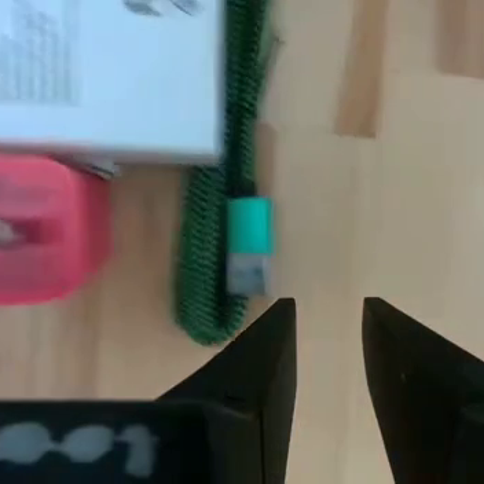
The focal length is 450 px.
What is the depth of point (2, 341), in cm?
13.7
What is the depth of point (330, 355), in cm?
15.8
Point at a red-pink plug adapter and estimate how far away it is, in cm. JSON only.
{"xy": [13, 209], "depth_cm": 9.9}
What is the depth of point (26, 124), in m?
0.104
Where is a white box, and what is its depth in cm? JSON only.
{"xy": [74, 70], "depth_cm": 10.4}
